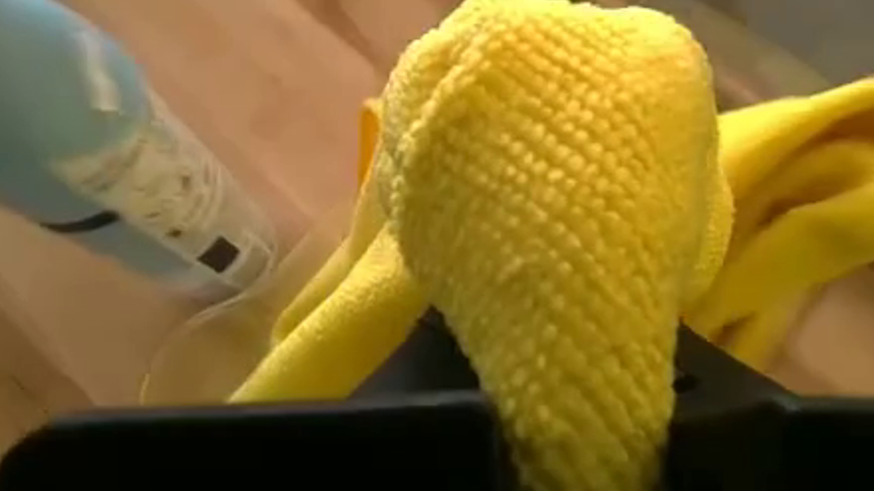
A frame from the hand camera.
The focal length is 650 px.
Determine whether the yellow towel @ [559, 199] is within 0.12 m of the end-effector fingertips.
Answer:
yes
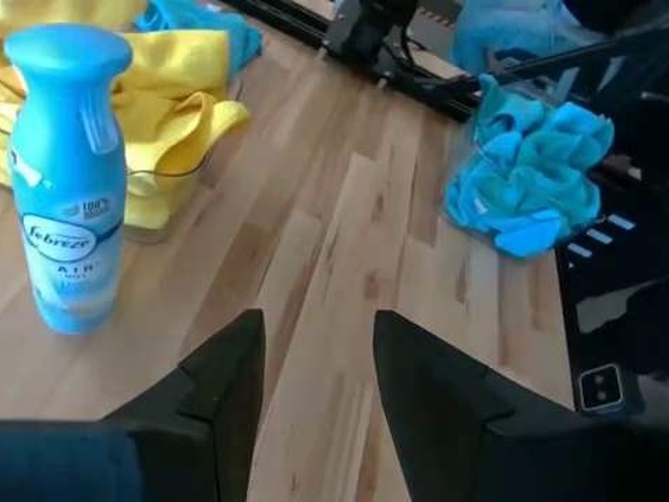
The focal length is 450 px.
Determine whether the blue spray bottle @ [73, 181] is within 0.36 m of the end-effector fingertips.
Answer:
yes
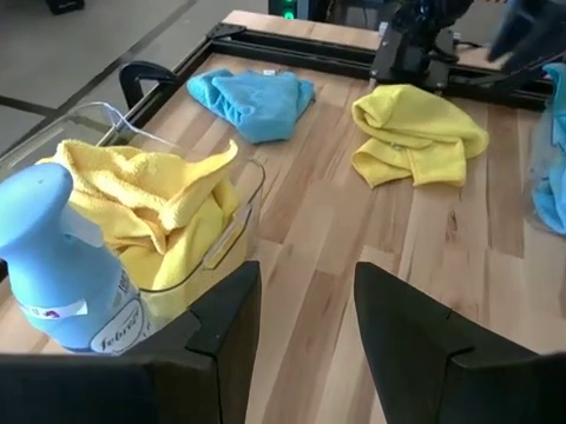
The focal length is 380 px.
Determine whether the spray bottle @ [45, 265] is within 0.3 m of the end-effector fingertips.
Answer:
yes
